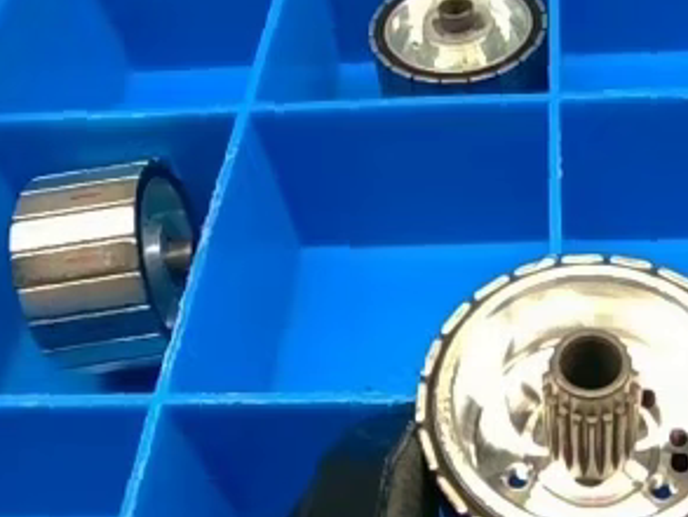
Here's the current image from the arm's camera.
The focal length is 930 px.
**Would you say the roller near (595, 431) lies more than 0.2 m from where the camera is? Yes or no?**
No

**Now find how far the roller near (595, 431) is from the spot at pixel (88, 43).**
0.155 m

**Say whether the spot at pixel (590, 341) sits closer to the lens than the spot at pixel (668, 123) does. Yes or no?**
Yes

